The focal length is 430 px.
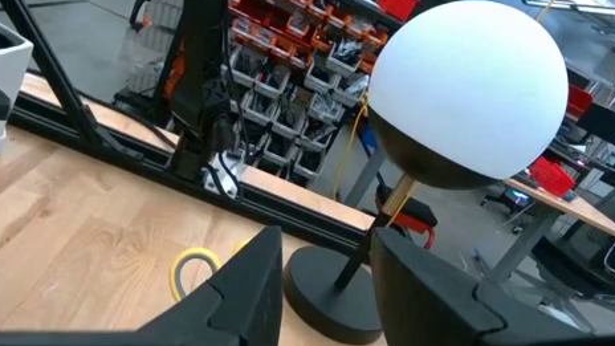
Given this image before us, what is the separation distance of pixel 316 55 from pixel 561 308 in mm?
2319

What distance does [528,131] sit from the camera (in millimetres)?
410

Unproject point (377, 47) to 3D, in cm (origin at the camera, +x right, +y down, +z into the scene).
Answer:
(34.6, -63.3, 216.4)

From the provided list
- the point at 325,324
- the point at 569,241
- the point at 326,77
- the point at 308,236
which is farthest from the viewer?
the point at 569,241

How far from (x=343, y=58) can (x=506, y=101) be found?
181.6 centimetres

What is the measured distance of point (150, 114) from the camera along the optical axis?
8.476ft

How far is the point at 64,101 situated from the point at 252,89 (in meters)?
1.650

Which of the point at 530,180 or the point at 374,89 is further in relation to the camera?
the point at 530,180

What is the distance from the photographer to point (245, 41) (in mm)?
2147

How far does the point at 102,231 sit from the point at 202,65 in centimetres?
23.3

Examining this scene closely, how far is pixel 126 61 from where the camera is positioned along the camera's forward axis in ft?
11.176

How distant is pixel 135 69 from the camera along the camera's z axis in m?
2.913

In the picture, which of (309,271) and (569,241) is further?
(569,241)

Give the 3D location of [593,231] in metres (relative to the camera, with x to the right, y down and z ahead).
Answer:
(1.932, 0.395, 2.987)

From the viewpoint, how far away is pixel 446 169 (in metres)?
0.430

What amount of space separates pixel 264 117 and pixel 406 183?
1.768 m

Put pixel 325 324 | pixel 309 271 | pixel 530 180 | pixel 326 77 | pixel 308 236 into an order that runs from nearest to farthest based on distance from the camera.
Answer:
pixel 325 324
pixel 309 271
pixel 308 236
pixel 326 77
pixel 530 180

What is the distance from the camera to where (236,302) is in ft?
0.213

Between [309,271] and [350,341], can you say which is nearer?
[350,341]

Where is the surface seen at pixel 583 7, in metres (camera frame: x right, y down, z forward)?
(2.786, -1.676, 4.431)

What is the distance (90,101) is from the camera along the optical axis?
28.99 inches

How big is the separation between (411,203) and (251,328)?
102.58 inches

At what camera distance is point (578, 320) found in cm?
282.6
